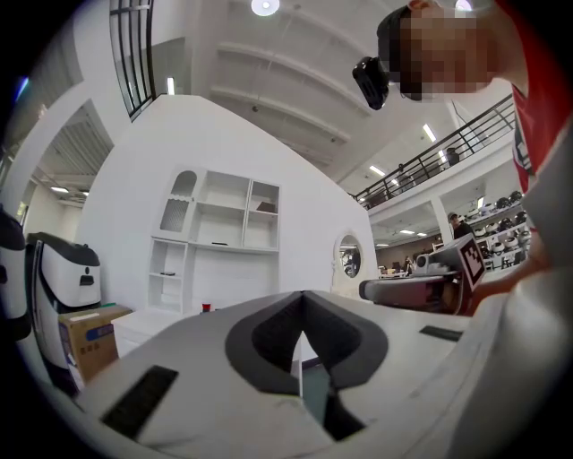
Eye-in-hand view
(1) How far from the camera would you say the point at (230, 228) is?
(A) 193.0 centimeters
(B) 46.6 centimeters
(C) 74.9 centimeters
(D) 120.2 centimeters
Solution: D
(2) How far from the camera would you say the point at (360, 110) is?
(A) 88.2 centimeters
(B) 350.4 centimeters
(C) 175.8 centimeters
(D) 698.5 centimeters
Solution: B
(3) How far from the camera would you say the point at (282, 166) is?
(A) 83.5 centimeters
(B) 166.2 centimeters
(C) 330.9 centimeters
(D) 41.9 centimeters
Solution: B
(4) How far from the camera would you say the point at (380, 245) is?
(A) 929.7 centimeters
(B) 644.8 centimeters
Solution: B
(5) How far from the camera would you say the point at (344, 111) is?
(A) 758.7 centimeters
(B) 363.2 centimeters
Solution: B
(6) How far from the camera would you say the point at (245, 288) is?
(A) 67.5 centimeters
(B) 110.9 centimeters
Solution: B
